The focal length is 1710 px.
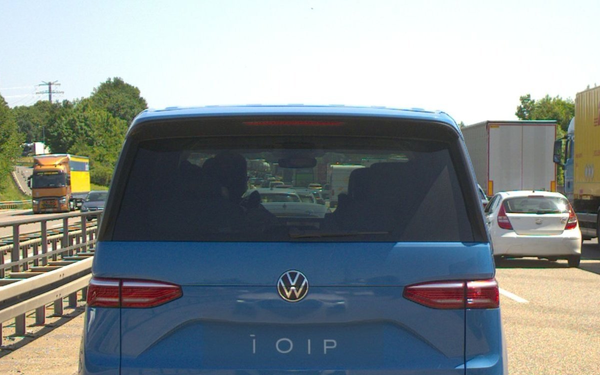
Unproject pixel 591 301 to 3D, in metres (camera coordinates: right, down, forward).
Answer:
(4.01, 1.55, 23.47)

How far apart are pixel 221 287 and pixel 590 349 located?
984 cm

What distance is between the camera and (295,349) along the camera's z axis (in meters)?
7.06

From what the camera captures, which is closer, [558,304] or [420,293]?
[420,293]

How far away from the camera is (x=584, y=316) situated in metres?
20.7

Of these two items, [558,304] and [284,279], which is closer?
[284,279]

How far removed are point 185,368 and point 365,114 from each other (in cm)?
139

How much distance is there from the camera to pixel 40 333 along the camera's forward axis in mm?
16671

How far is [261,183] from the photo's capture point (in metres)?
7.11

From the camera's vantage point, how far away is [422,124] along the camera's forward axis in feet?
23.4

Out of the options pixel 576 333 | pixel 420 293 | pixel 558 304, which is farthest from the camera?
pixel 558 304

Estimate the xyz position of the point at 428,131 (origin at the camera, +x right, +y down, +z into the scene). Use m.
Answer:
(0.53, -0.23, 7.07)

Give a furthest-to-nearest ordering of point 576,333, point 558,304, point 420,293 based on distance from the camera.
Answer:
point 558,304
point 576,333
point 420,293

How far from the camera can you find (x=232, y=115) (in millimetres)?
7418

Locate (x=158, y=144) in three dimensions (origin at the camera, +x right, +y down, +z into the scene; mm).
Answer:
(-594, -181, 7217)

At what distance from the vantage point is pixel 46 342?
1601 cm

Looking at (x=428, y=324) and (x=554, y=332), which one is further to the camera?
(x=554, y=332)

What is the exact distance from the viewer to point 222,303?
7.04m

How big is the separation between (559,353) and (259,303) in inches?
364

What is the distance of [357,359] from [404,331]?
23 centimetres

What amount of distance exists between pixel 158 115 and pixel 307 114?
706mm

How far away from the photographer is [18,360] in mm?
14350

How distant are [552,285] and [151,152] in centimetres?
2061
